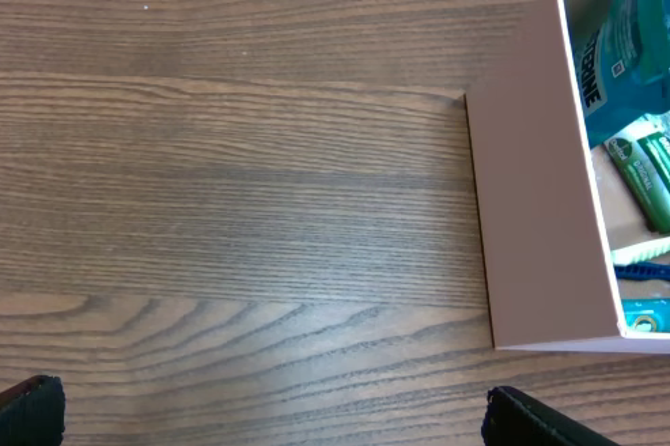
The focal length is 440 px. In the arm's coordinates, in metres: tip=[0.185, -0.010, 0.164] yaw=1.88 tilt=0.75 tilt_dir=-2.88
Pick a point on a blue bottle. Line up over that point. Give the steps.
Blue bottle: at (640, 59)
Where the gripper would land: (256, 386)
Offset right in the picture ≈ 0.166 m
Offset up in the picture ≈ 0.141 m
Picture right, in the arm's axes = (cos(yaw), sin(yaw)) = (cos(1.88), sin(1.88)) = (-0.304, 0.953)
Picture up, in the arm's axes = (-sin(yaw), cos(yaw)) = (-0.953, -0.304)
Move = offset right × picture right + offset up × picture up = 0.166 × (-0.304, 0.953) + 0.141 × (-0.953, -0.304) = (-0.185, 0.115) m
Goal = tip + move = (0.185, -0.010) + (-0.185, 0.115) = (0.000, 0.105) m
Length of the move = √((-0.185)² + 0.115²) = 0.218 m
Lined up before moving (within 0.02 m)? 0.218 ≥ 0.02, so no
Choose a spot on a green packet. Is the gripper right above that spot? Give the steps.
Green packet: at (658, 147)
Where the gripper would land: (256, 386)
Offset right in the picture ≈ 0.258 m
Offset up in the picture ≈ 0.150 m
Picture right, in the arm's axes = (cos(yaw), sin(yaw)) = (cos(1.88), sin(1.88)) = (-0.304, 0.953)
Picture up, in the arm's axes = (-sin(yaw), cos(yaw)) = (-0.953, -0.304)
Move = offset right × picture right + offset up × picture up = 0.258 × (-0.304, 0.953) + 0.150 × (-0.953, -0.304) = (-0.221, 0.200) m
Goal = tip + move = (0.185, -0.010) + (-0.221, 0.200) = (-0.036, 0.190) m
Length of the move = √((-0.221)² + 0.200²) = 0.298 m
Lined up (within 0.02 m)? 0.298 ≥ 0.02, so no
